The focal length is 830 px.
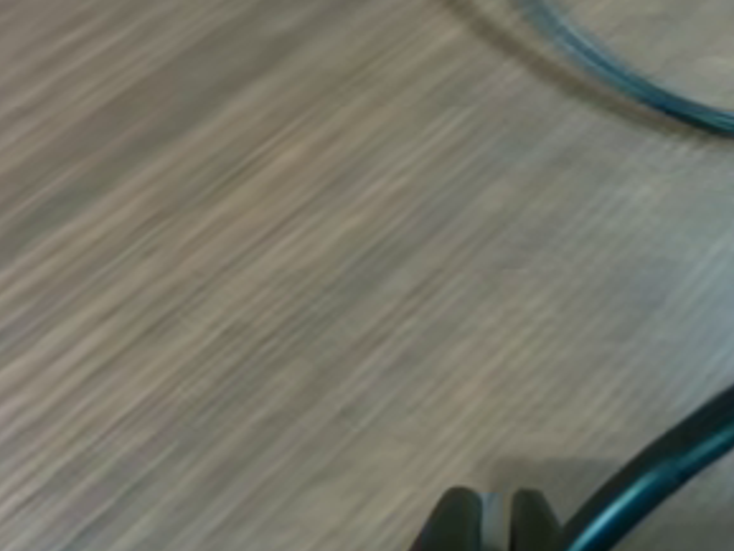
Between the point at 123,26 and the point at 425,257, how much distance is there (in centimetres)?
6.7

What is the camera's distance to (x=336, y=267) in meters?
0.122

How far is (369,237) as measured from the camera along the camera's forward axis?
0.123 meters

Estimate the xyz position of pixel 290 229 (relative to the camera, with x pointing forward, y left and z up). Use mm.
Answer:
(125, 11, 7)

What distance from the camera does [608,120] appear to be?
12.8 centimetres

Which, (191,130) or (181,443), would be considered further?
(191,130)

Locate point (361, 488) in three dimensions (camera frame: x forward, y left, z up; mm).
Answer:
(108, 0, -27)

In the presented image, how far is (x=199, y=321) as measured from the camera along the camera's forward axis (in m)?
0.120

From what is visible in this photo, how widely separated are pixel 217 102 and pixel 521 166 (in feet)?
0.163

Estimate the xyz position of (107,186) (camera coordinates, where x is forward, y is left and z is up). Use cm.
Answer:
(13.1, 3.8, 1.4)

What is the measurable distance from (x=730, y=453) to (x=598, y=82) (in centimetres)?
6.3

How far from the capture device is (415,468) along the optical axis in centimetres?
10.9

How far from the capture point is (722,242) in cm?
11.7

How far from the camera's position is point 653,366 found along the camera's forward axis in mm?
110

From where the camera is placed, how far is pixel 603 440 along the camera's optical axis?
4.22 inches

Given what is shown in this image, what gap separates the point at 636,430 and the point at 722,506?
0.048 feet

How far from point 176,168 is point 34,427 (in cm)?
4.2

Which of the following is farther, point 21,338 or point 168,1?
point 168,1

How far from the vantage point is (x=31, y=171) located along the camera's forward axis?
0.134 m

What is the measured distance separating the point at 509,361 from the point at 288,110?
0.177ft
